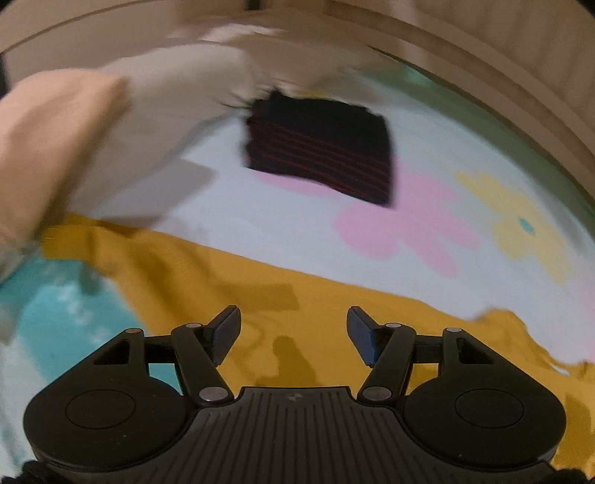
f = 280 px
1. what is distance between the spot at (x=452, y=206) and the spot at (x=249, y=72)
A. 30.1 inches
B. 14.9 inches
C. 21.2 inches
B
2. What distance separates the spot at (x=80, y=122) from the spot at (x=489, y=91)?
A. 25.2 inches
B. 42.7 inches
B
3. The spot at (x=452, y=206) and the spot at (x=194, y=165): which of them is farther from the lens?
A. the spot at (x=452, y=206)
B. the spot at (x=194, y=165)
A
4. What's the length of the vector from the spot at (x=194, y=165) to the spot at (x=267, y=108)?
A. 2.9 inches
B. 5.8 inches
B
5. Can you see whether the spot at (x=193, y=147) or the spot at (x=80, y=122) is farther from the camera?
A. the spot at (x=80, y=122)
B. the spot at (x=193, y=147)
B
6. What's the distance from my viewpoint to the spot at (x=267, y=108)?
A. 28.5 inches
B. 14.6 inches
B
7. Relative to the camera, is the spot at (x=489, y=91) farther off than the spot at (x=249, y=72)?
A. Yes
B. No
A
